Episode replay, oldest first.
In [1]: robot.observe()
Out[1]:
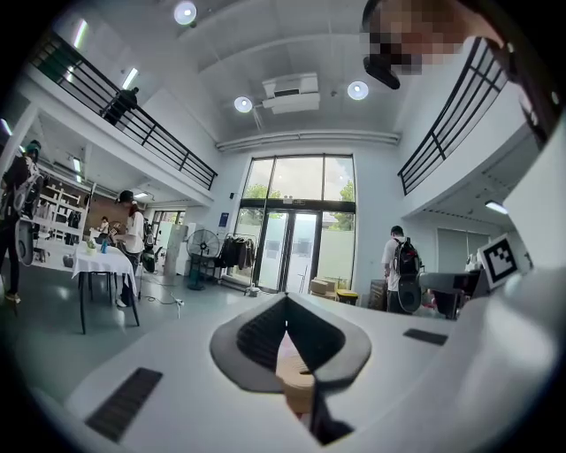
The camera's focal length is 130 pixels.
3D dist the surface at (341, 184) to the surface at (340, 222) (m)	1.19
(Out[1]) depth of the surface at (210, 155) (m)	4.30
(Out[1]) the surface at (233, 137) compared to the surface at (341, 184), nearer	surface at (341, 184)
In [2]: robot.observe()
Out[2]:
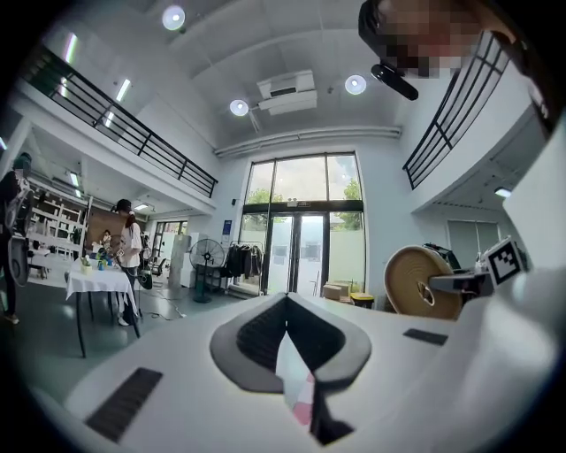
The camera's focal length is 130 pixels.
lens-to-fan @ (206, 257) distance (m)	2.74
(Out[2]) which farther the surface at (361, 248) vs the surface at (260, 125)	surface at (260, 125)
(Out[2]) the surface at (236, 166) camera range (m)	4.51
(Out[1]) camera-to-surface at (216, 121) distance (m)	3.95
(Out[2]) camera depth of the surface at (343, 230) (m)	3.27
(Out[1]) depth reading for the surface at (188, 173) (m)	3.57
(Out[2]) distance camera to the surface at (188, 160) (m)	3.32
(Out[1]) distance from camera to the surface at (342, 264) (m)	3.21
